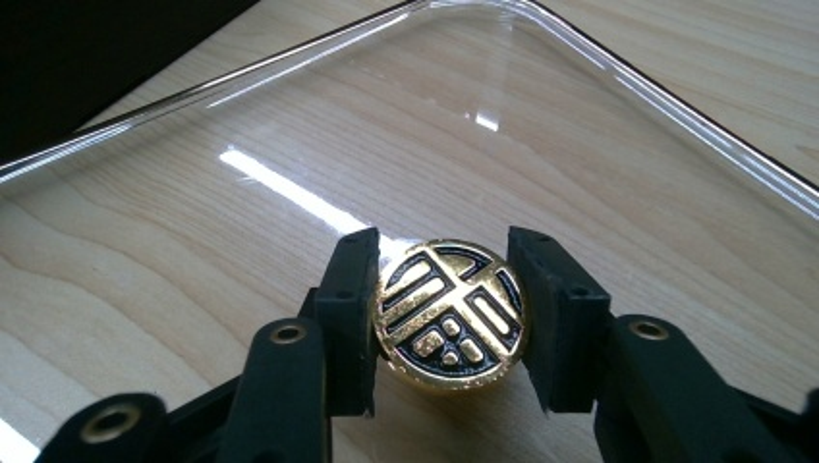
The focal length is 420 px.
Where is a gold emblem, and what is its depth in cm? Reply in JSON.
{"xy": [447, 301], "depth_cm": 8.2}
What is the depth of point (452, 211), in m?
0.140
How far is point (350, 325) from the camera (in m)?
0.069
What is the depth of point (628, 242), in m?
0.134
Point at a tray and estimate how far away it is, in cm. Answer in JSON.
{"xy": [451, 120], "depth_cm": 16.1}
